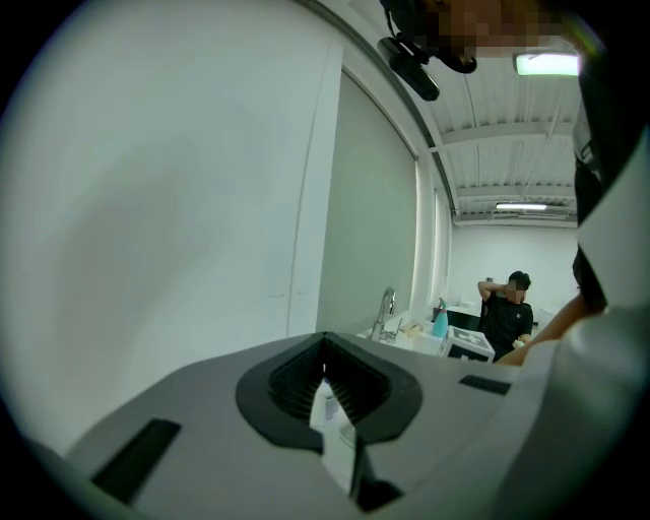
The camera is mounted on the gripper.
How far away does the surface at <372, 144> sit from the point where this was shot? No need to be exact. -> I'd estimate 95cm.
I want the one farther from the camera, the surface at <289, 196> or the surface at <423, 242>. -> The surface at <423, 242> sits farther back.
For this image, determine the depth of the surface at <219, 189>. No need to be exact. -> Around 25cm.
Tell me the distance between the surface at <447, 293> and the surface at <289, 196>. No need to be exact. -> I'd say 396cm.
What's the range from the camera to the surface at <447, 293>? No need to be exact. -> Its depth is about 293cm.
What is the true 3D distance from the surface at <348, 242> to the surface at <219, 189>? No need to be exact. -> 66cm
